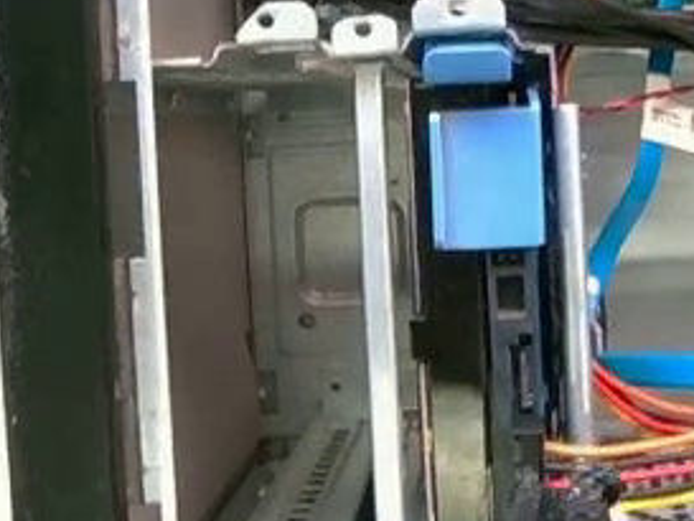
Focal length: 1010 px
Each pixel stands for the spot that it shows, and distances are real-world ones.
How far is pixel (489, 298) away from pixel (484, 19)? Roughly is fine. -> I'd say 54 millimeters.
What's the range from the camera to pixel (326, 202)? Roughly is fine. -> Somewhere near 349 millimeters.
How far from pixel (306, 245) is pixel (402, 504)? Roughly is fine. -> Estimated: 160 millimeters.
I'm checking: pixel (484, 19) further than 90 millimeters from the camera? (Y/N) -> Y
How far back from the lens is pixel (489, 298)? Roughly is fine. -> Its depth is about 196 millimeters.
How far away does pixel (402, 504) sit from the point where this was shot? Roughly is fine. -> Roughly 203 millimeters from the viewpoint.
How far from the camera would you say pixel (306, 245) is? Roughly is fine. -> The camera is 351 millimeters from pixel (306, 245).
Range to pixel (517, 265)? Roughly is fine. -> 194 millimeters, roughly.
